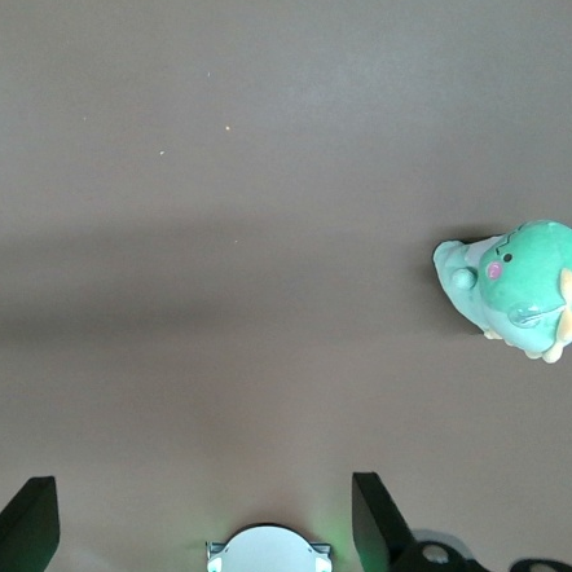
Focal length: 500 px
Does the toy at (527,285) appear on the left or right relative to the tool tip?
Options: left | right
right
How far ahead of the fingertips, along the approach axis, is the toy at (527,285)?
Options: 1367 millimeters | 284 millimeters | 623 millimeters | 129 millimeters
284 millimeters
